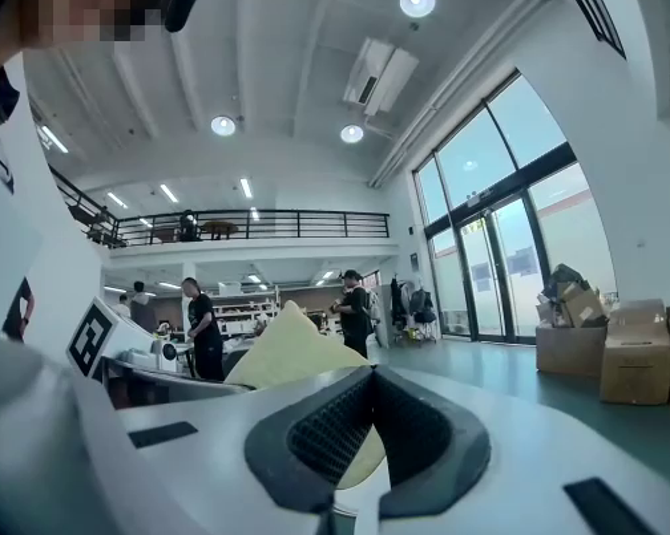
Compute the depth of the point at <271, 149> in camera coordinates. Approximately 5.50 m.
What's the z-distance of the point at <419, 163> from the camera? Approximately 4.61 m.
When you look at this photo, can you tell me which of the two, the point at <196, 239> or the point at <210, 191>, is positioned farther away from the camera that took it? The point at <210, 191>.
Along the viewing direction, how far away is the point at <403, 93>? Approximately 3.65 m.
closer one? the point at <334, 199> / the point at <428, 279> The point at <428, 279>.
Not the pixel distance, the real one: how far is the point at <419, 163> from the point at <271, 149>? Approximately 4.26 m.
